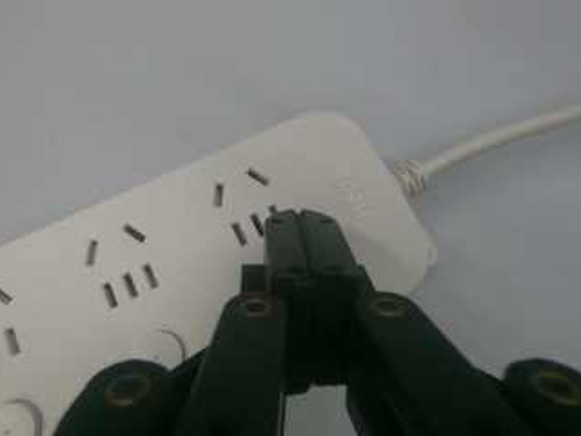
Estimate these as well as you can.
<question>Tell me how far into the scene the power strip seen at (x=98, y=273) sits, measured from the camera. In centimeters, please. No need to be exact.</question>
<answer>11 centimeters.</answer>
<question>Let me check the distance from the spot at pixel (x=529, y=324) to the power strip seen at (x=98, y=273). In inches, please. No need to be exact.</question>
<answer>6 inches.</answer>
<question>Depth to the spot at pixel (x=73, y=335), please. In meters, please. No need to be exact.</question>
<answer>0.11 meters.</answer>
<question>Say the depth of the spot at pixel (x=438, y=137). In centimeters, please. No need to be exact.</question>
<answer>17 centimeters.</answer>
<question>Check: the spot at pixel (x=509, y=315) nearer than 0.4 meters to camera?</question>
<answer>Yes.</answer>
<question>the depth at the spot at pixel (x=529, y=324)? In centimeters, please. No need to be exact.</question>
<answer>15 centimeters.</answer>
